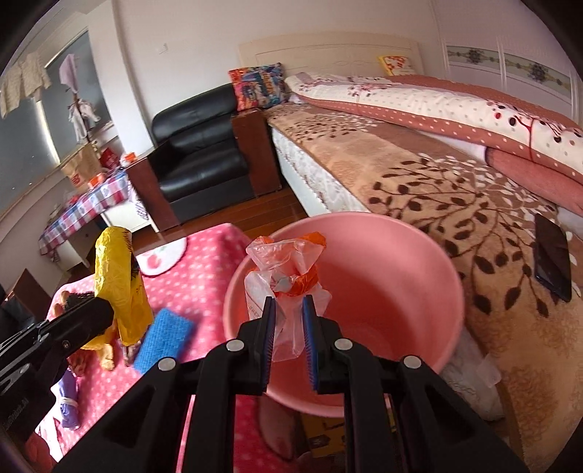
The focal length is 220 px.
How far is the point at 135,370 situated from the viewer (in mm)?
196

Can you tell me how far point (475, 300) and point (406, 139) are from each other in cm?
44.1

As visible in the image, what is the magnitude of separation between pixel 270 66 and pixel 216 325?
1.81m

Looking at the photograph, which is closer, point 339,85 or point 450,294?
point 450,294

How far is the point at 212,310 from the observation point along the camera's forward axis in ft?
0.78

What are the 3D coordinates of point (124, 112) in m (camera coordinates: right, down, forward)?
(-1.421, -1.154, 1.265)

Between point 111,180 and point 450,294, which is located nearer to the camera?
point 450,294

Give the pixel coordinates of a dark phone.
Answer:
(552,266)

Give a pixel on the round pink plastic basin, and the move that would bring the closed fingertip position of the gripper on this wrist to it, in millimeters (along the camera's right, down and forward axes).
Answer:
(383, 277), offset (112, 0, 126)

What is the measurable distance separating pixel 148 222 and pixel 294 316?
1.63 m

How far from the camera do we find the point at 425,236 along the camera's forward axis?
21.4 centimetres

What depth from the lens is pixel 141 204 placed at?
47.25 inches

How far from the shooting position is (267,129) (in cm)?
119.3

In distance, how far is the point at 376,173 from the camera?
1.275ft

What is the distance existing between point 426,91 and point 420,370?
630 mm

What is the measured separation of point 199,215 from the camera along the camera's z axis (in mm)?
1404

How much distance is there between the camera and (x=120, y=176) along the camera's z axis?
1.10 metres

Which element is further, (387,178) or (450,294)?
(387,178)

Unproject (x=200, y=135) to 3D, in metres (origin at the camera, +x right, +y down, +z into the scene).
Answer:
(-0.675, -0.835, 1.442)
